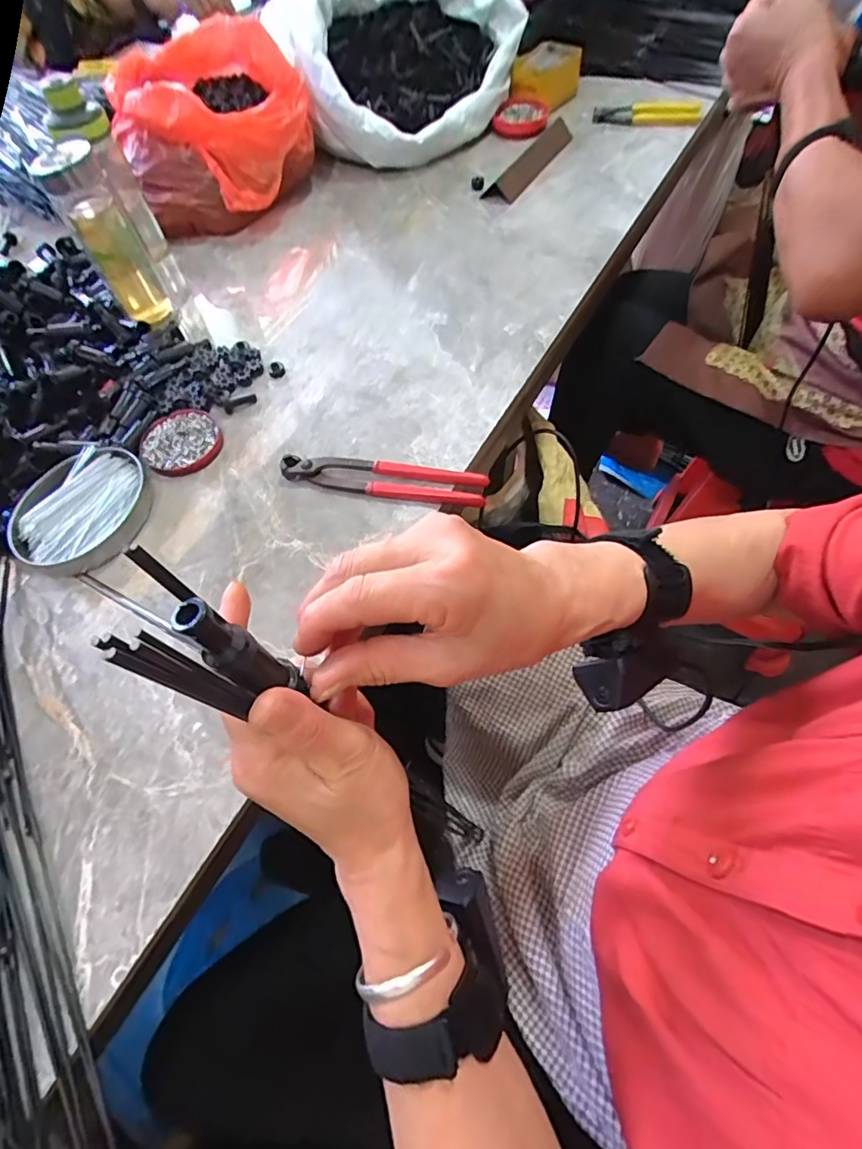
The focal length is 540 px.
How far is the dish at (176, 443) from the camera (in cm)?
57.2
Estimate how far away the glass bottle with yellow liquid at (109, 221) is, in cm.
59.0
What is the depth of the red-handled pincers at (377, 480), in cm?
52.5
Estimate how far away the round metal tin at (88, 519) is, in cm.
52.3
